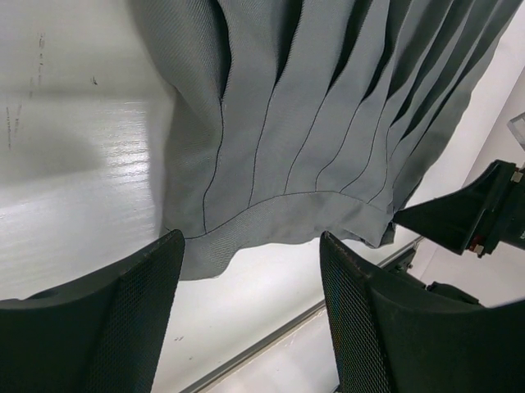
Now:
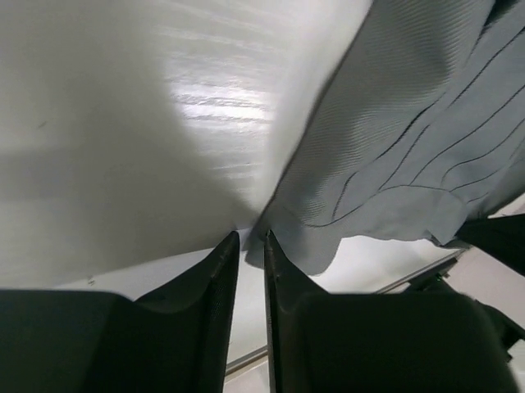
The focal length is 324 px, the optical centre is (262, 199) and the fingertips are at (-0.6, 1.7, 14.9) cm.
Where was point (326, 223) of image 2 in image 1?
[200, 235]
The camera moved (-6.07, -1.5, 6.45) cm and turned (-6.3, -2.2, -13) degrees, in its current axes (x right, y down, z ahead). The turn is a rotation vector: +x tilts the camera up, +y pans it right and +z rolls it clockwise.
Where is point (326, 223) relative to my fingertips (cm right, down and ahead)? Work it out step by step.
In image 1: (200, 235)
Lens distortion: small
Corrected for the turn = (200, 235) rotated by (6.3, 2.2, 13) degrees = (211, 186)
Disparity in x = 211 − 326 = -115 px
Pixels from centre = 211 − 262 = -51 px
Depth = (focal length × move right − pixels from centre × move ahead) ÷ disparity = (324 × (-6.07) − (-51) × 6.45) ÷ (-115) = (-1966.68 − (-328.95)) ÷ (-115) = -1637.73 ÷ (-115) = 14.2 cm
Right of the camera = (x − centre x) × depth ÷ focal length = (326 − 262) × 14.2 ÷ 324 = 2.8 cm
Down from the camera = (y − centre y) × depth ÷ focal length = (223 − 199) × 14.2 ÷ 324 = 1.1 cm
From the fingertips = (right, down, depth) − fingertips = (2.8, 1.1, 14.2) − (-0.6, 1.7, 14.9) = (3.4, -0.6, -0.7) cm
Between the fingers? maybe
